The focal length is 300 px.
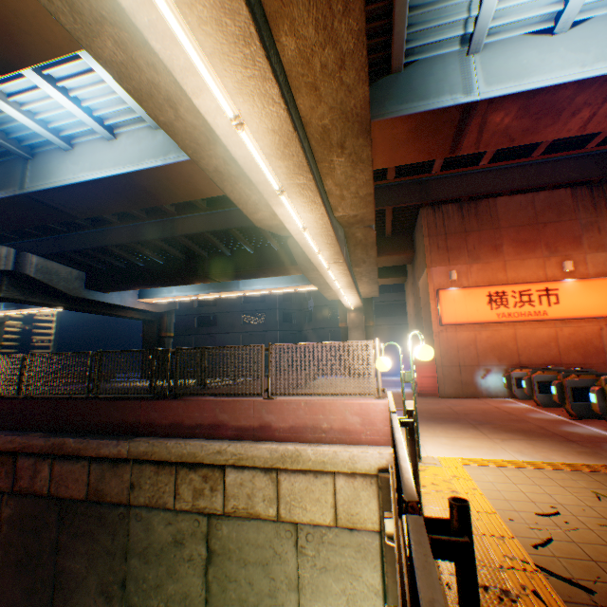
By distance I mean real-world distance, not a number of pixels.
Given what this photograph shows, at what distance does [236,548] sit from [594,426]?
29.0 ft

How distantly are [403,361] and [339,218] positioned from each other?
46.2 feet

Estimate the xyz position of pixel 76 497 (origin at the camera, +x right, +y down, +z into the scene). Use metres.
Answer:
(-5.54, 4.73, 7.40)

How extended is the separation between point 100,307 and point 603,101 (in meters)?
31.7

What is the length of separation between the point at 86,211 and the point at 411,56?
477 inches

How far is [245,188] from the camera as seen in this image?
895 centimetres

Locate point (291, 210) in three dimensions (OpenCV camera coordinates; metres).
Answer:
(-0.35, -2.72, 8.84)

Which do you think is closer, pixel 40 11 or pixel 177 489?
pixel 40 11

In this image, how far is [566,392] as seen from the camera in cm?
848

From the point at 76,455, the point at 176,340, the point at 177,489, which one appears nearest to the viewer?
the point at 177,489

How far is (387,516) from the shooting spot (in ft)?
15.0

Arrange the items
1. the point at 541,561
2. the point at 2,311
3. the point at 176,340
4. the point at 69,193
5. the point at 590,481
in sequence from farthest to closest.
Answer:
the point at 176,340
the point at 2,311
the point at 69,193
the point at 590,481
the point at 541,561

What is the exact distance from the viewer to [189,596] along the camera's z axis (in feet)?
21.0

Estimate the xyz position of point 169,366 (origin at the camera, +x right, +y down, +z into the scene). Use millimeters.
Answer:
(-3368, 1583, 7617)

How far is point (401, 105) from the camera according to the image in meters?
7.54

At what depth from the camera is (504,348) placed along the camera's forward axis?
12844mm

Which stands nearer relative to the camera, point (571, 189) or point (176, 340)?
point (571, 189)

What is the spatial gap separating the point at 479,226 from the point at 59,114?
1617cm

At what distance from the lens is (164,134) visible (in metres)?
9.29

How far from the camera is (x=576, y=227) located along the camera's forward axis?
509 inches

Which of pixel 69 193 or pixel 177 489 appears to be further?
pixel 69 193

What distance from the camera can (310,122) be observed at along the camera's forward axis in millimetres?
6520

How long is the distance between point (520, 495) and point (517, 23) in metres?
9.65
